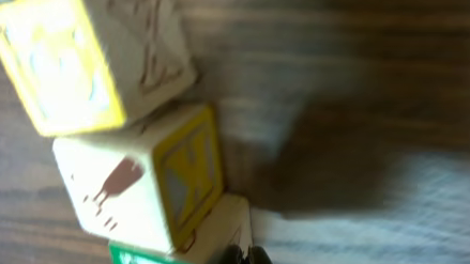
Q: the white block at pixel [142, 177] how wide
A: around 40 mm
